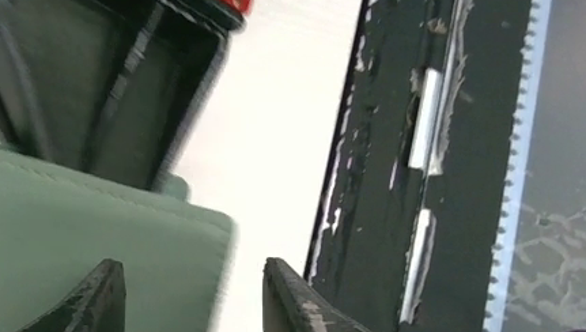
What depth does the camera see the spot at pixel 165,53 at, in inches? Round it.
6 in

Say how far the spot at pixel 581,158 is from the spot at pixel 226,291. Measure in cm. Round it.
26 cm

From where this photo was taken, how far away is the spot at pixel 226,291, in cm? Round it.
35 cm

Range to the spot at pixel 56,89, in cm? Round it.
14 cm

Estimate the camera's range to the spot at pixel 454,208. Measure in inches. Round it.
16 in

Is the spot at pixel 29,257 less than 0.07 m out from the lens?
no

